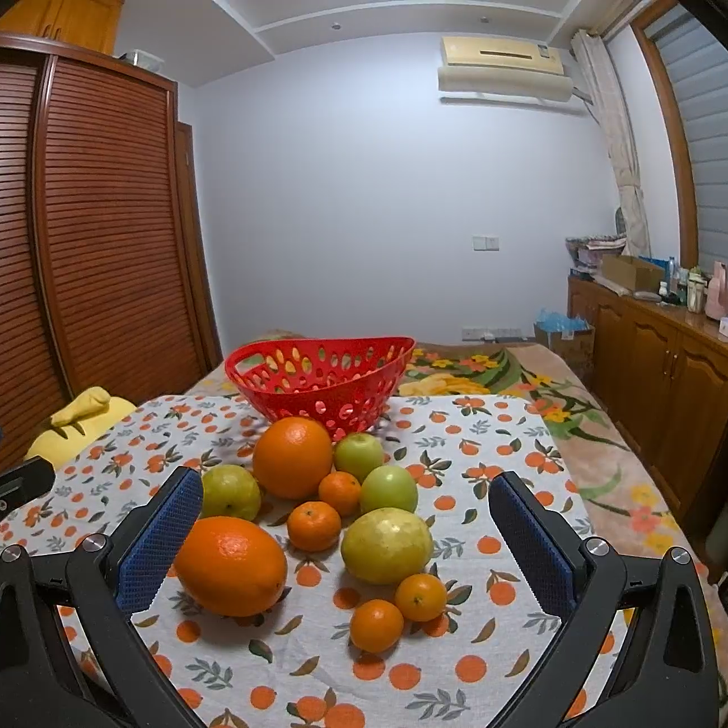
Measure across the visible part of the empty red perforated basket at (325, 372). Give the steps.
True size ≈ 18.1 cm
Opposite edges: (238, 390), (395, 388)
Size in the image = √((395 − 238)² + (390 − 388)²) = 157 px
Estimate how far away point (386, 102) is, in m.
1.722
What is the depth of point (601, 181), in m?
1.590
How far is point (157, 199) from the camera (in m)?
1.125
